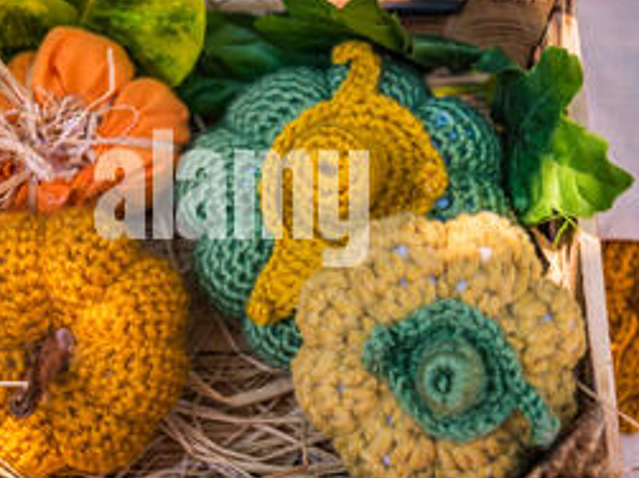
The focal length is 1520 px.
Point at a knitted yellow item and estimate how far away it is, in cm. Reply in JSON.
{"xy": [439, 354], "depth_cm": 57.6}
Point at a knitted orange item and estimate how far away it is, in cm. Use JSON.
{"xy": [72, 308], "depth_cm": 64.4}
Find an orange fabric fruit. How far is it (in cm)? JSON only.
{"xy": [95, 95], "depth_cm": 66.5}
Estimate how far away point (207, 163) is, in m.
0.659
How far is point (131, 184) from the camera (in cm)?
66.8
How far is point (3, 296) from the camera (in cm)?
63.5
